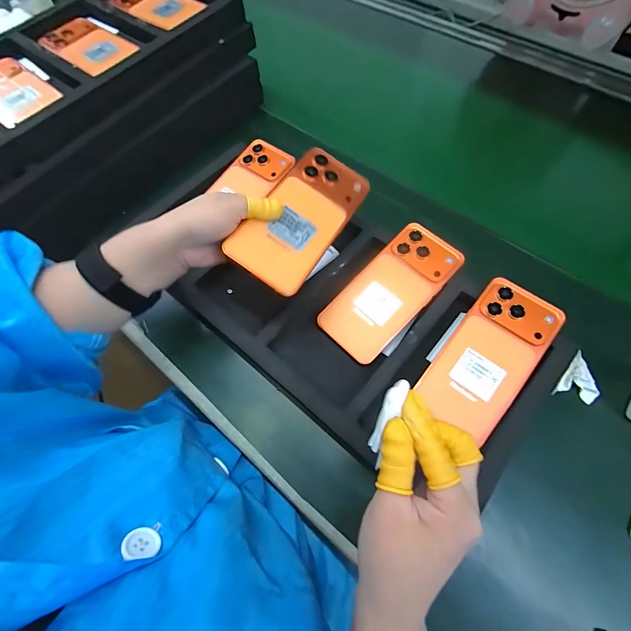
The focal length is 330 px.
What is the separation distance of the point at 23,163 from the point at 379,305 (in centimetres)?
43.1

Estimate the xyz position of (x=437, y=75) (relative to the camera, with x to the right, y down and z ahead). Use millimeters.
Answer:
(259, -510, 692)

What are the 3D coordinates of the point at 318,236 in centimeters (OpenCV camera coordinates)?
(0.3, -7.4, 30.5)

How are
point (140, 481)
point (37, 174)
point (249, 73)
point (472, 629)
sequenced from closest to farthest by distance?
point (140, 481)
point (472, 629)
point (37, 174)
point (249, 73)

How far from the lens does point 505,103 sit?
2.235 feet

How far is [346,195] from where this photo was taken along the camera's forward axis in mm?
333

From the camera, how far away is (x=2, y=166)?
1.173ft

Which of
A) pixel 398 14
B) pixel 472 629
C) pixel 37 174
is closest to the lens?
pixel 472 629

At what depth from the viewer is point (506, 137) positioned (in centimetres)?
71.3

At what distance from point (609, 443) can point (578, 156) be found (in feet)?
1.984

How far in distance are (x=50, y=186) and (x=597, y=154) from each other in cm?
90.8

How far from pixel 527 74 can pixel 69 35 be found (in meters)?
0.782

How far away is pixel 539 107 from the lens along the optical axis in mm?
657

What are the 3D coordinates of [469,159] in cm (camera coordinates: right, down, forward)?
(36.1, -36.7, 76.4)

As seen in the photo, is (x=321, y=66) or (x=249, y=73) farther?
(x=321, y=66)

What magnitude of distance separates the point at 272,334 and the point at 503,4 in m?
0.828

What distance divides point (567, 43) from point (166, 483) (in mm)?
890

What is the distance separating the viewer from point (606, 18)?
53.6 centimetres

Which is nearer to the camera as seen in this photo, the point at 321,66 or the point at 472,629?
the point at 472,629

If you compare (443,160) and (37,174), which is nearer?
(37,174)

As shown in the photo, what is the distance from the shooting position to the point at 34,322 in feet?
0.810

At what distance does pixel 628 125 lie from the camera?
583mm

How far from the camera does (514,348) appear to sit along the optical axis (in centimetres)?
31.5
